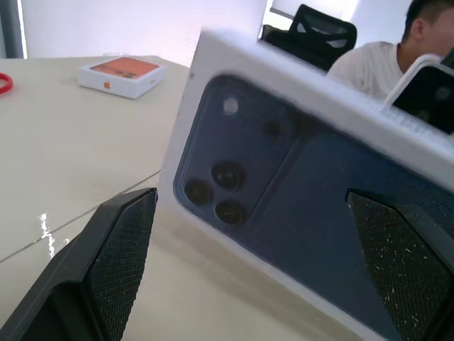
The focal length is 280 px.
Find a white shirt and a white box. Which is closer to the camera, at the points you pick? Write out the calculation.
White shirt: at (367, 69), depth: about 95.0 cm
White box: at (128, 77), depth: about 47.1 cm
Depths: 47.1 < 95.0
Answer: white box
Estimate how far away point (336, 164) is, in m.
0.11
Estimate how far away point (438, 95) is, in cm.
17.4
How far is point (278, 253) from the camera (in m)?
0.14
